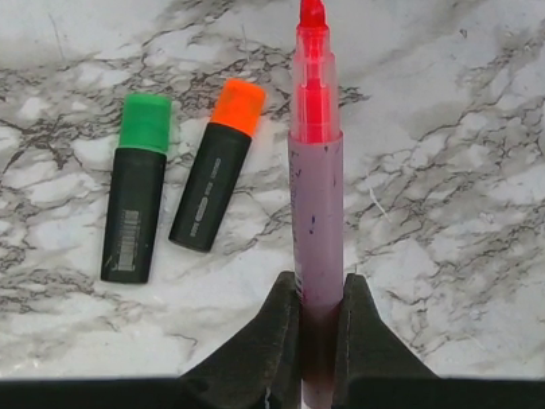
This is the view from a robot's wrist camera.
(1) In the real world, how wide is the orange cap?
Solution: approximately 2.5 cm
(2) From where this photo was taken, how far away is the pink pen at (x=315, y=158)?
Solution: approximately 10.2 cm
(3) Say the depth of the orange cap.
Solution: approximately 31.3 cm
